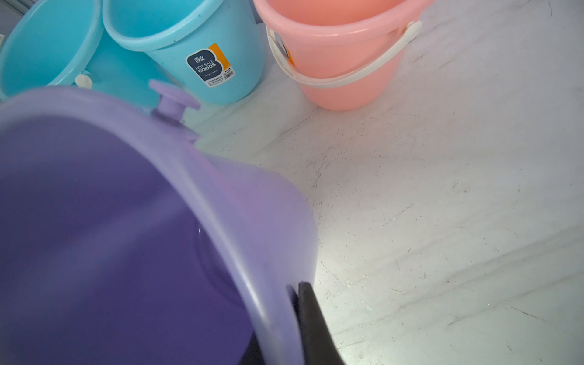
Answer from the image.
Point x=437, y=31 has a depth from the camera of 354mm.
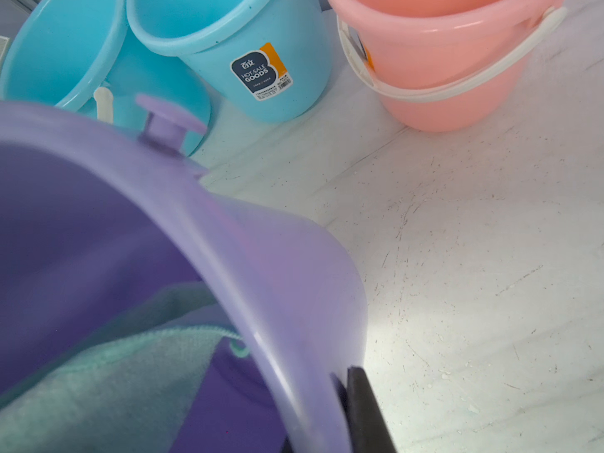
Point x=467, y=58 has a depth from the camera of 212mm.
